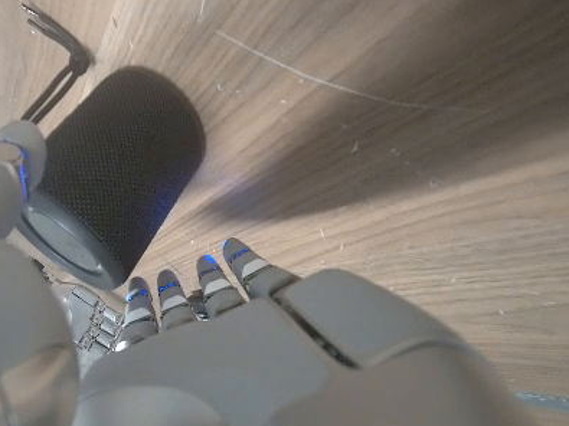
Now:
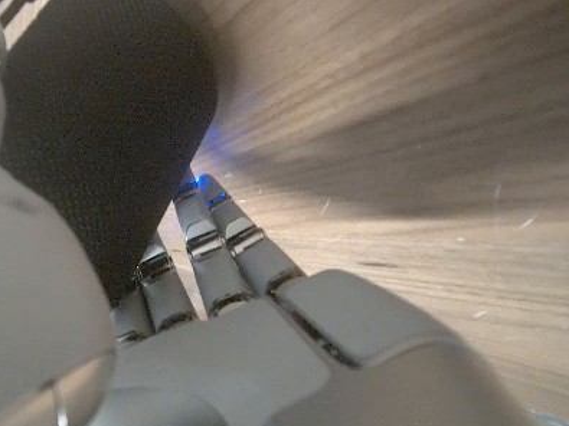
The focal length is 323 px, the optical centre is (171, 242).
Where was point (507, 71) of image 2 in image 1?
[304, 179]
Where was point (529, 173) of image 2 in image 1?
[336, 220]
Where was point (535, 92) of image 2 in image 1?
[318, 187]
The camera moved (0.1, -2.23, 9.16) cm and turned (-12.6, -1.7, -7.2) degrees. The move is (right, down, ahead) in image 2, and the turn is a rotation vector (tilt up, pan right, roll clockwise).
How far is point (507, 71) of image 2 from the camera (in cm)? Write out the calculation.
Same point in image 1: (304, 179)
Lens distortion: small, but non-square pixels can throw off triangulation
Depth: about 8.5 cm
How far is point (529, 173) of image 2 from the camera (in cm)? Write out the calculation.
Same point in image 1: (336, 220)
Lens distortion: small, but non-square pixels can throw off triangulation
Depth: about 10.0 cm
